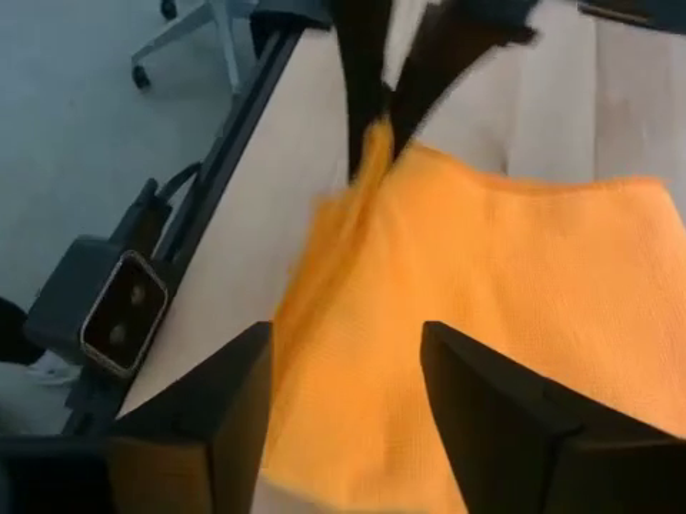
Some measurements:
* **the orange cloth at x=553, y=269 forward offset from the gripper tips along the approach axis:** 4.4 inches
* **hand lateral shift for the orange cloth at x=553, y=269:** 4.2 inches right
